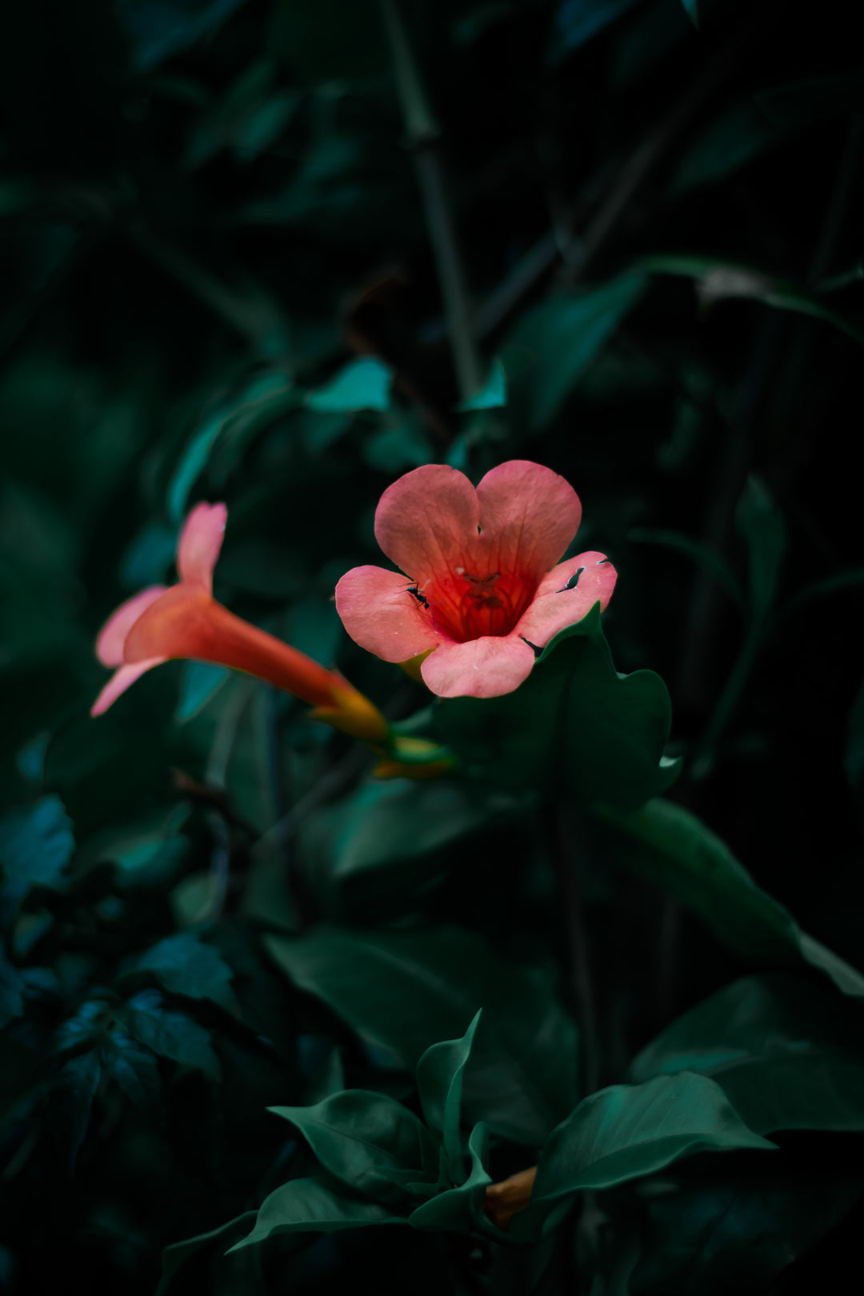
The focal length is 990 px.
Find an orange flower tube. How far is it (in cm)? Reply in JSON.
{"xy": [221, 639], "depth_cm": 18.7}
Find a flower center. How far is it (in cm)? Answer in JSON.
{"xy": [474, 602], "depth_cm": 17.6}
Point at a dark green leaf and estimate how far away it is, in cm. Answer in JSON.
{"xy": [441, 1006], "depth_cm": 19.2}
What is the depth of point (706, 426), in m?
0.262
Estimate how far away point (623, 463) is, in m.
0.258
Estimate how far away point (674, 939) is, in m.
0.224
